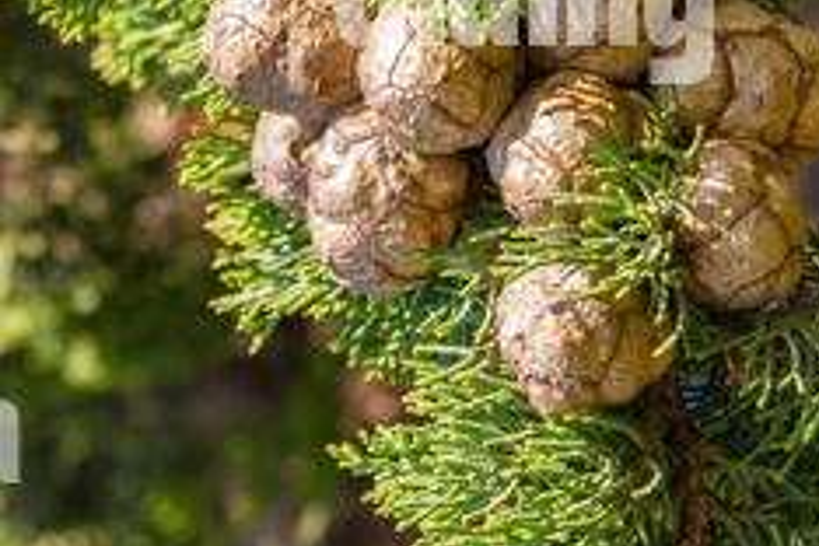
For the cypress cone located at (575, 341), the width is 30 millimetres.
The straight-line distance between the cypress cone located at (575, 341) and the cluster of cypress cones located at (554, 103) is 42 millimetres.
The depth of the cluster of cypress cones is 391 millimetres.
